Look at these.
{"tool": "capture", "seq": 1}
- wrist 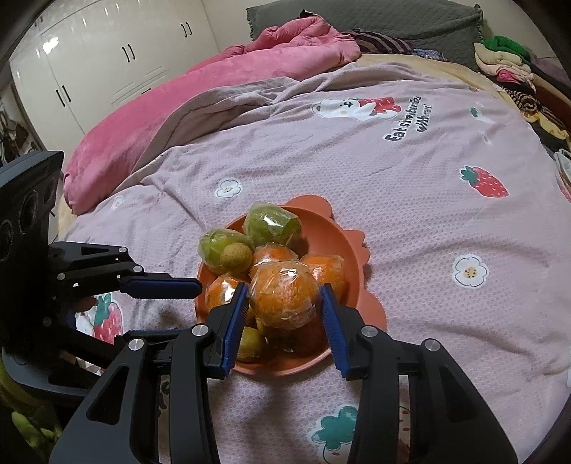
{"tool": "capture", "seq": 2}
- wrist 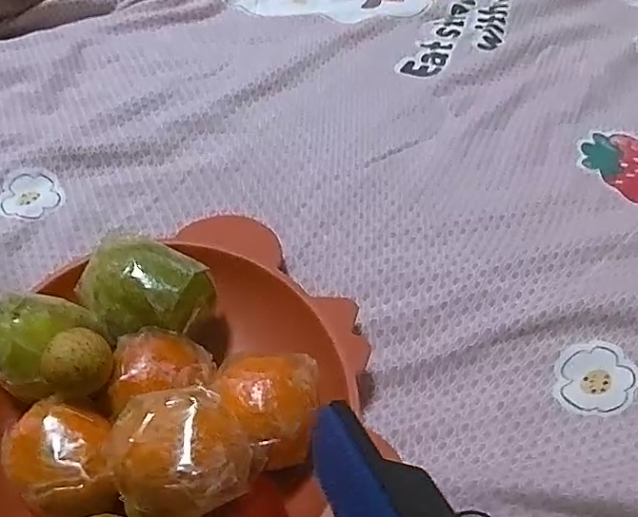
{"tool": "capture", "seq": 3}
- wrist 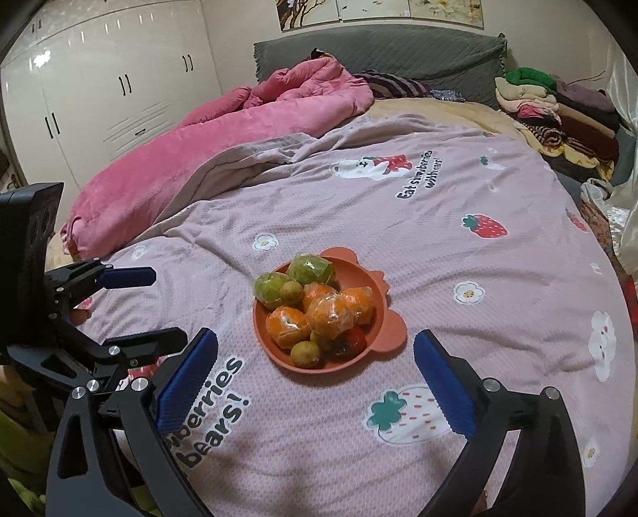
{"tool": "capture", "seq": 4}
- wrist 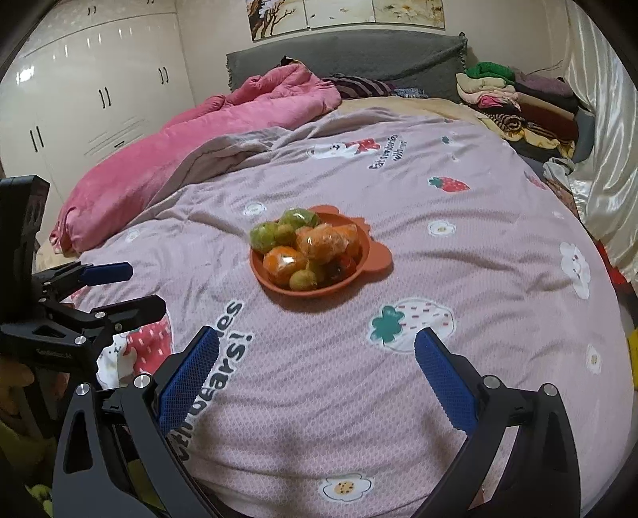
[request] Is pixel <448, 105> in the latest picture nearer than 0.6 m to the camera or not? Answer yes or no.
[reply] No.
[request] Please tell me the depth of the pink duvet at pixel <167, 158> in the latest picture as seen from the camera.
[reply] 0.441 m.
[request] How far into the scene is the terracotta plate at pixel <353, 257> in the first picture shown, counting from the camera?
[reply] 0.155 m.
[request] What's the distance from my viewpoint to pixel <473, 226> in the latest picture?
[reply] 0.263 m.
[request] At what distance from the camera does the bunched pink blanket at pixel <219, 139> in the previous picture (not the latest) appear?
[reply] 0.509 m.
